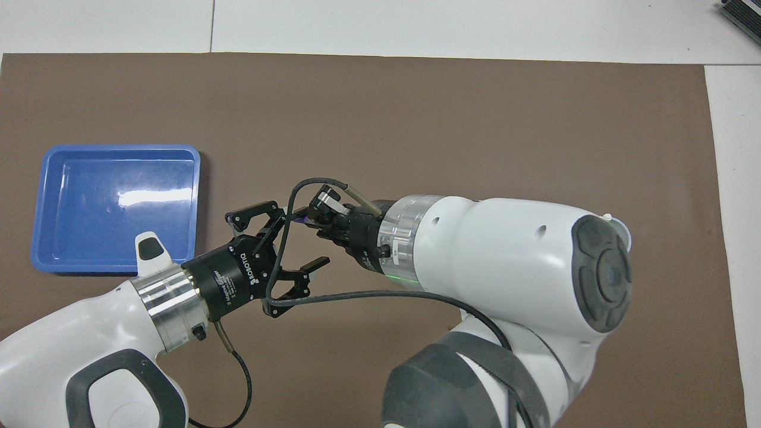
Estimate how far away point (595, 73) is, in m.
0.93
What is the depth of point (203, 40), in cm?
93.3
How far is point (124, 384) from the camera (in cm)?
36.3
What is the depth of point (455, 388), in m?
0.25
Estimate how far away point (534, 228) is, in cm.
25.6
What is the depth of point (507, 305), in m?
0.27
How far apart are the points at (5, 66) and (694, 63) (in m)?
1.58
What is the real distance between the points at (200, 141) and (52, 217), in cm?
34.3
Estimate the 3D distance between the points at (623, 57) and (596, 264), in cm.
90.7
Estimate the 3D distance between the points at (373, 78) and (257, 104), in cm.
27.1
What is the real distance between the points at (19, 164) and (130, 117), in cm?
25.9
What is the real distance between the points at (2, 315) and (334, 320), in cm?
68.9
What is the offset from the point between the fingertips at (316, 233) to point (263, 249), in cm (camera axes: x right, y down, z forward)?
-5.5, 1.6, -6.6
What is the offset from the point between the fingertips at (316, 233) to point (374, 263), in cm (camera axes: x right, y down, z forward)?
8.4, 1.9, -18.4
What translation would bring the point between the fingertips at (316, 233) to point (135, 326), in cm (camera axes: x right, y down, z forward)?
-15.0, 8.2, -17.0
